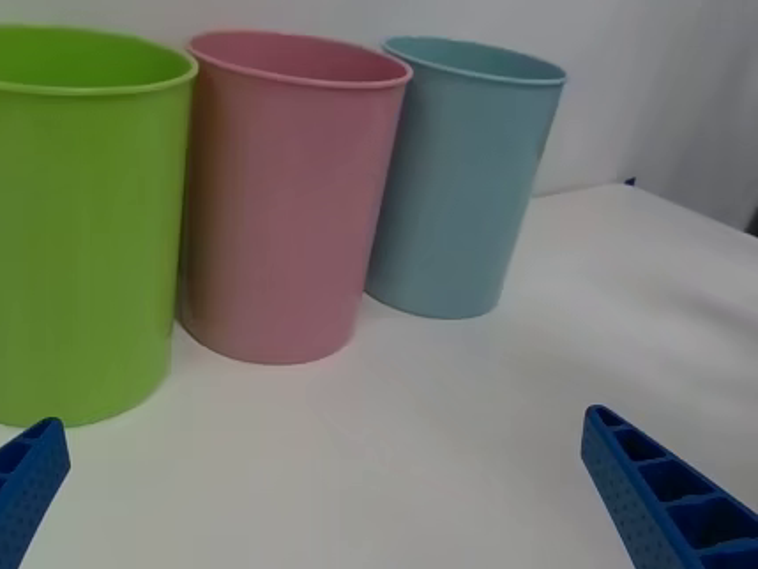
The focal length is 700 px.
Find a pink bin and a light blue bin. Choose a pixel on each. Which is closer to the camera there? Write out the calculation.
Pink bin: pixel (288, 168), depth ≈ 46.7 cm
Light blue bin: pixel (470, 140), depth ≈ 56.8 cm
Depths: 46.7 < 56.8
Answer: pink bin
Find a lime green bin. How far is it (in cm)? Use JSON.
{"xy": [52, 200], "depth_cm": 38.3}
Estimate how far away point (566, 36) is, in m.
0.869
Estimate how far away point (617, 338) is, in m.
0.642
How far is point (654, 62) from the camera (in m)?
1.030
